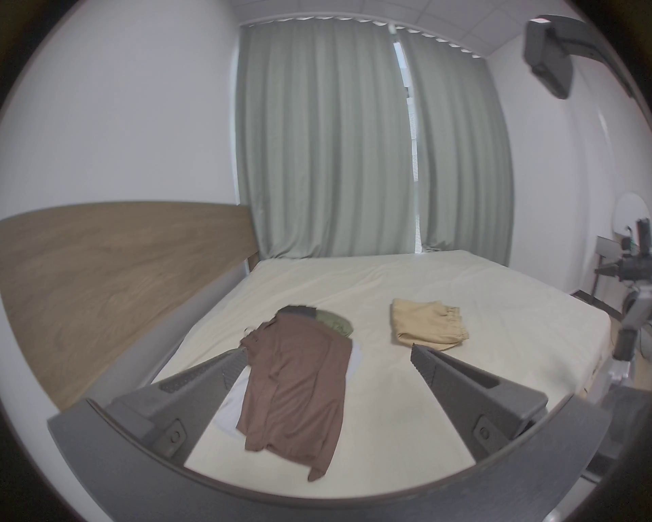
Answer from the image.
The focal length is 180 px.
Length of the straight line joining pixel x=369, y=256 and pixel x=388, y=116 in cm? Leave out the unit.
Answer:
125
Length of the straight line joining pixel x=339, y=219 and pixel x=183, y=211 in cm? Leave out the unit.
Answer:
110
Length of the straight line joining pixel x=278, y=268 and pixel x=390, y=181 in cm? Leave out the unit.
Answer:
114
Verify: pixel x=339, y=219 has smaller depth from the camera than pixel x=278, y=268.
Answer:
nope
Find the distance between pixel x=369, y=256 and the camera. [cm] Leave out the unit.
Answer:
147
